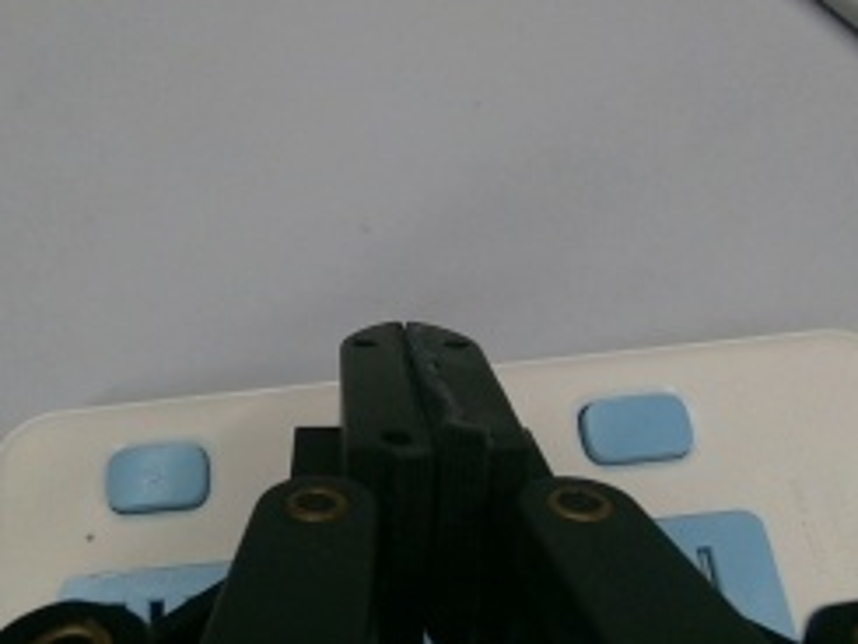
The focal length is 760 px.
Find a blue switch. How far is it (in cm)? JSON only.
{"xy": [155, 477], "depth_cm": 13.4}
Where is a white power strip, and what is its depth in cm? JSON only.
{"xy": [831, 470], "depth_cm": 12.8}
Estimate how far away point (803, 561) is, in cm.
12.3
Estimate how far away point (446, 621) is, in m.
0.08
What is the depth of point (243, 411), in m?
0.14
